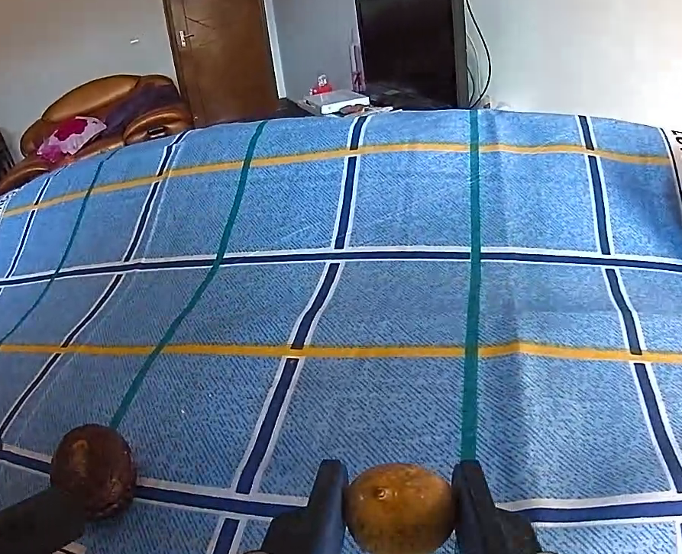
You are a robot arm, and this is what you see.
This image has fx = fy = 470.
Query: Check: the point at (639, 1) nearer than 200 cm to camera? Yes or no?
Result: Yes
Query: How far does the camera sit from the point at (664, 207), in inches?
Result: I'd say 9.6 in.
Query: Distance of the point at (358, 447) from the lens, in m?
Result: Roughly 0.163 m.
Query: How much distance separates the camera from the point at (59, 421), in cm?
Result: That's 19.7 cm.
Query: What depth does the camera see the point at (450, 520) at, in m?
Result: Its depth is about 0.096 m.
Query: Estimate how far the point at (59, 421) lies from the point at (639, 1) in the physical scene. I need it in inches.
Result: The distance is about 50.4 in.
